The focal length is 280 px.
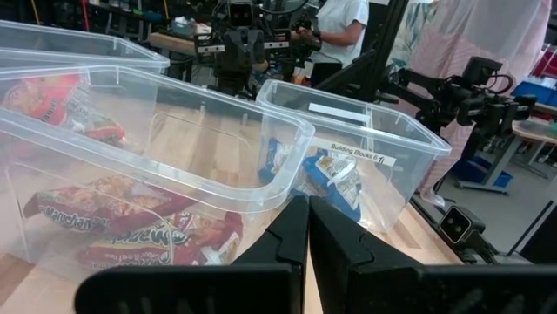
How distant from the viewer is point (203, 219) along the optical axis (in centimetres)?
17.5

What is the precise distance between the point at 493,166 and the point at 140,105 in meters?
3.897

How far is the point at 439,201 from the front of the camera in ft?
8.579

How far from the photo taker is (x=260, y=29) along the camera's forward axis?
54.3 centimetres

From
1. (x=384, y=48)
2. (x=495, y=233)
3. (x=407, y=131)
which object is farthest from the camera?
(x=495, y=233)

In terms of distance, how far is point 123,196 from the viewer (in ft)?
0.603

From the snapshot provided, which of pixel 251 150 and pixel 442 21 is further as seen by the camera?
pixel 442 21

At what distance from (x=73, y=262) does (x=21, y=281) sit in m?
0.042

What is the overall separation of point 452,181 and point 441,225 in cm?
329.7

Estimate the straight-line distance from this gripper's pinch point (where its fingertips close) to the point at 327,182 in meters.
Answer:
0.266

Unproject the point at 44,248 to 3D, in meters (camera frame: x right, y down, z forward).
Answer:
(-0.198, 0.074, 0.233)

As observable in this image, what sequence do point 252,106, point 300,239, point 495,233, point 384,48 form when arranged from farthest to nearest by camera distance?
point 495,233 → point 384,48 → point 252,106 → point 300,239

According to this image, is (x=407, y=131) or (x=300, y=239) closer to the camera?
(x=300, y=239)

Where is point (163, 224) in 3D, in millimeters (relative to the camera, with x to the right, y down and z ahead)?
(-79, 43, 188)

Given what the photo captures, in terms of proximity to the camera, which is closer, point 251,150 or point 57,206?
point 57,206

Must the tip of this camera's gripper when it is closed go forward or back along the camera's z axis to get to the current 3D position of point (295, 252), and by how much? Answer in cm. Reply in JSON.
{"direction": "back", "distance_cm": 4.7}

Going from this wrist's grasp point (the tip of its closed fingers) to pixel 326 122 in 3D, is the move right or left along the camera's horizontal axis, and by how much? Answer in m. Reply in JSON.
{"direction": "right", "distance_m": 0.042}

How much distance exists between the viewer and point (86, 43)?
0.477m

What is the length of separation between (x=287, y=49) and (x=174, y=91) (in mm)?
299

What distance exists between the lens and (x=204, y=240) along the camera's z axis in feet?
0.609

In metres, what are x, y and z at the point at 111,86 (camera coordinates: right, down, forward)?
(-0.197, -0.085, 0.325)

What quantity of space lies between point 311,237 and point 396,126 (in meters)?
0.444

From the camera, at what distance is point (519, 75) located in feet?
7.030

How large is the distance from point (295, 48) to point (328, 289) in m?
0.559

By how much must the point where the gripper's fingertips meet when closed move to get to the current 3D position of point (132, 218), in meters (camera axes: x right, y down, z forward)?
(-0.112, 0.021, 0.083)

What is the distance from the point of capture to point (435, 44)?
3.011m

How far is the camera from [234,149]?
0.345 meters
